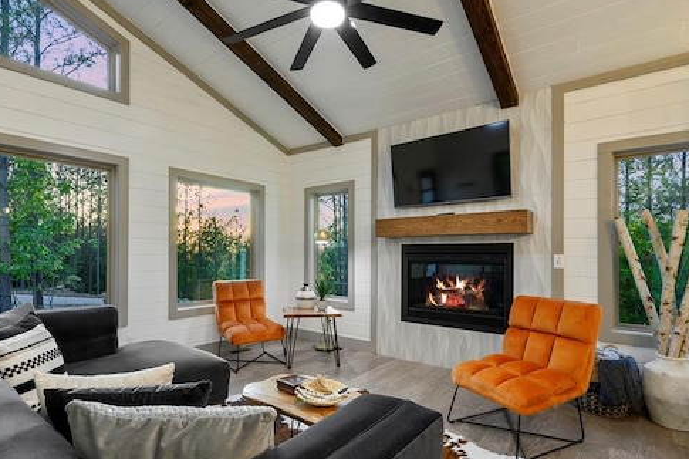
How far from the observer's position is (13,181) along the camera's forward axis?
3301 millimetres

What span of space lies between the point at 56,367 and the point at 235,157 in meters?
3.43

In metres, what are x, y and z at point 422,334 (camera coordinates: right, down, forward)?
(0.86, 1.18, 4.35)

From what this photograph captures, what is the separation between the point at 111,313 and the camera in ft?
9.47

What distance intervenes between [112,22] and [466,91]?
11.8 ft

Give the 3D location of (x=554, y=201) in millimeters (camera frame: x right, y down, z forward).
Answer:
(1880, -243, 3655)

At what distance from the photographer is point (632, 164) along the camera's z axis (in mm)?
3475

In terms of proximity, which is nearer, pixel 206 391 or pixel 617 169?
pixel 206 391

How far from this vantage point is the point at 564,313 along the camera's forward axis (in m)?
2.79

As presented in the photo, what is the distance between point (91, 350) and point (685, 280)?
4.57 meters

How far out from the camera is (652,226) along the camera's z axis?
3.11 metres

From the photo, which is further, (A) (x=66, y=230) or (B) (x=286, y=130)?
(B) (x=286, y=130)

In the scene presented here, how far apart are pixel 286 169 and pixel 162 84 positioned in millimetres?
1933

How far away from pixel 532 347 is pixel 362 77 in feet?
9.78

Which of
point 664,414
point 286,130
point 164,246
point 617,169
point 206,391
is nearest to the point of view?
point 206,391

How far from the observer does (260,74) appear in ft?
14.0

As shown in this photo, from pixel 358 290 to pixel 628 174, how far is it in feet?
9.51

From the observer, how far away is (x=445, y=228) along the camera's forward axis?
4.06 metres

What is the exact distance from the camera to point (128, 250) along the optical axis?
12.7 feet

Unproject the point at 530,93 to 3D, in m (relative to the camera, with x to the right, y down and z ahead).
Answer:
(1.73, -1.27, 3.86)

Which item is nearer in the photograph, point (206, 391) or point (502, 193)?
point (206, 391)

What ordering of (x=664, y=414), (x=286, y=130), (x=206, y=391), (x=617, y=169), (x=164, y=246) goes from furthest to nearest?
(x=286, y=130) > (x=164, y=246) > (x=617, y=169) > (x=664, y=414) > (x=206, y=391)

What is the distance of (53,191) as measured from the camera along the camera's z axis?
3.54 metres
